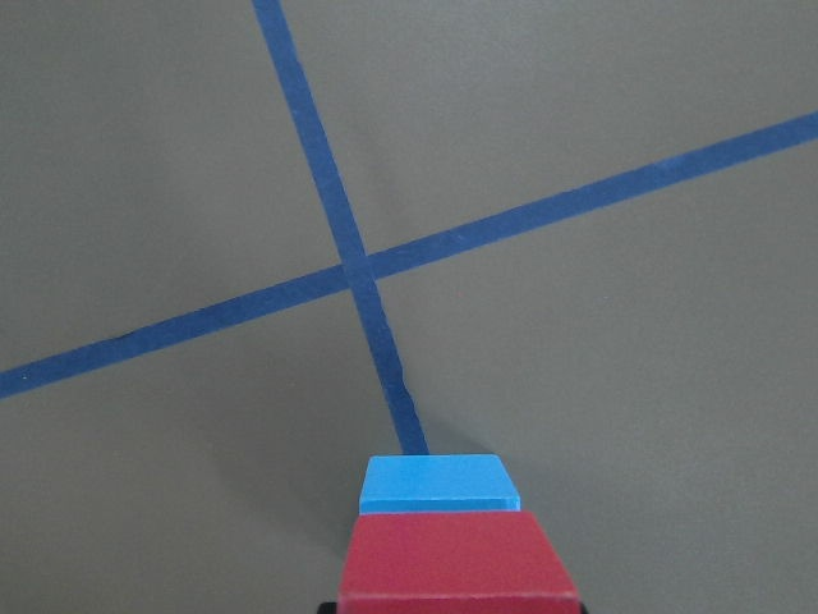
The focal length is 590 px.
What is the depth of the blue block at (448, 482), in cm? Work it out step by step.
Physical span ≈ 4.9 cm
Opposite edges: (364, 485), (512, 481)
Span in the image = √((512 - 364)² + (485 - 481)²) = 148 px
Distance from the camera = focal length · physical span / span in the image = 590 · 4.9 / 148 = 19.5 cm
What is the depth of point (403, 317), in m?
0.229
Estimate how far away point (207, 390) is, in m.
0.230
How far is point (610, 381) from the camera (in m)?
0.230
